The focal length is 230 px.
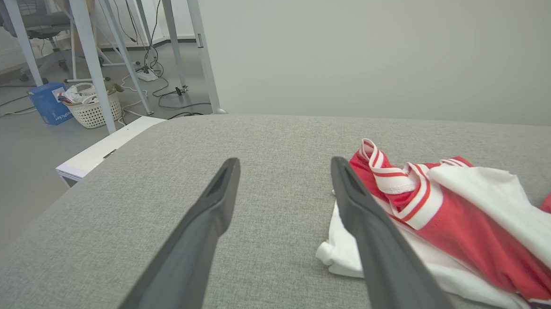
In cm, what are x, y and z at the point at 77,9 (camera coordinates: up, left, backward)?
(48.7, 66.1, -72.2)

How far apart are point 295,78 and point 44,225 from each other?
21.20 inches

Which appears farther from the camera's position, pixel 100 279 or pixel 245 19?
pixel 245 19

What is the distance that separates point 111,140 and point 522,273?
0.915m

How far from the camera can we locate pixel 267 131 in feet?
1.142

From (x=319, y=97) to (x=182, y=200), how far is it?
46.3 cm

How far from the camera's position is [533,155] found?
0.882 ft

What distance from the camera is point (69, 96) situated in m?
1.109

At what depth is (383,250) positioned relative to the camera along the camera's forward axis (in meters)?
0.063

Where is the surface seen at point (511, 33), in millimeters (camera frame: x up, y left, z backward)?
(240, -469, -425)

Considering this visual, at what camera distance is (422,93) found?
53.7 cm

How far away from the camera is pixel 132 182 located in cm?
28.1

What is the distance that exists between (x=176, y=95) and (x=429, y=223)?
61.93 inches

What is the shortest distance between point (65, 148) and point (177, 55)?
30.55 inches

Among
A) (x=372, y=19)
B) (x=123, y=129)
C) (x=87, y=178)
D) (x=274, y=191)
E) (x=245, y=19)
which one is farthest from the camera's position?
(x=123, y=129)

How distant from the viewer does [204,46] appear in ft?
1.945

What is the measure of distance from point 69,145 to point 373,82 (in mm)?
1339

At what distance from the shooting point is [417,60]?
498mm

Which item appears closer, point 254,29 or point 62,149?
point 254,29

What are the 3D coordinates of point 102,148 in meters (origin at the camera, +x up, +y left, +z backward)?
(0.019, 0.529, -0.690)

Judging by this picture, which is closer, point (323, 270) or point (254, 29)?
point (323, 270)

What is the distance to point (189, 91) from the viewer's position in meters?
1.517

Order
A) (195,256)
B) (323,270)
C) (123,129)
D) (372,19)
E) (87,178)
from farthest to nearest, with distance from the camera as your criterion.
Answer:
(123,129) → (372,19) → (87,178) → (323,270) → (195,256)
